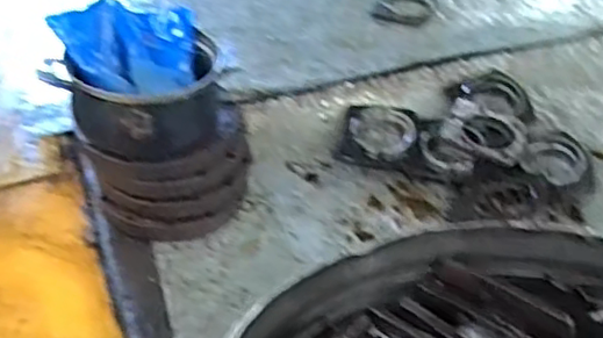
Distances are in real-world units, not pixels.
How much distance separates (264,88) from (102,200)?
17.02 inches

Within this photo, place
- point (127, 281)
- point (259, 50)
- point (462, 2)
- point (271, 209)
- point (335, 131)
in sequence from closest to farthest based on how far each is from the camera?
point (127, 281) < point (271, 209) < point (335, 131) < point (259, 50) < point (462, 2)

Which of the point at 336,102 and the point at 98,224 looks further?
the point at 336,102

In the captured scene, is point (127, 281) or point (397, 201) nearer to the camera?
point (127, 281)

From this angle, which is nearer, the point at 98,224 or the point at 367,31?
the point at 98,224

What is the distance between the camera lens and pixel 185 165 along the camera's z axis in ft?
3.756

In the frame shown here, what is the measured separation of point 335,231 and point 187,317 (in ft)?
0.990

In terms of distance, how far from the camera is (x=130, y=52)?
1.155 metres

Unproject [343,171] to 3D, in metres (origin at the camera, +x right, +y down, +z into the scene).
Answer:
(0.077, 0.004, 1.353)

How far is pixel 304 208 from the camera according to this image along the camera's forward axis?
51.23 inches

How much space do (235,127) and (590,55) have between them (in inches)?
32.43

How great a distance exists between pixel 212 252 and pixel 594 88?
878mm

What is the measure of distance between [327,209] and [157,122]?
35.1 cm

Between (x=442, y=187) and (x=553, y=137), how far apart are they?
249 millimetres

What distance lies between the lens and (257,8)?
5.955ft

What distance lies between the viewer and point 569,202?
4.187 ft

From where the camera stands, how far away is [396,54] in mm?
1631

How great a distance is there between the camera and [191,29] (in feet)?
3.925

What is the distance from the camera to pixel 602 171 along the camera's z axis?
132.0 centimetres

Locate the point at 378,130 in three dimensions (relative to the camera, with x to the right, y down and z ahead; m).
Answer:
(0.144, -0.072, 1.383)

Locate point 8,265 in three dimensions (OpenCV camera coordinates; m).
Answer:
(-0.484, 0.160, 1.257)

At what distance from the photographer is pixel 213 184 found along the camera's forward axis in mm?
1184

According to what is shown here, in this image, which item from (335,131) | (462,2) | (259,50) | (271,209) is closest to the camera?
(271,209)
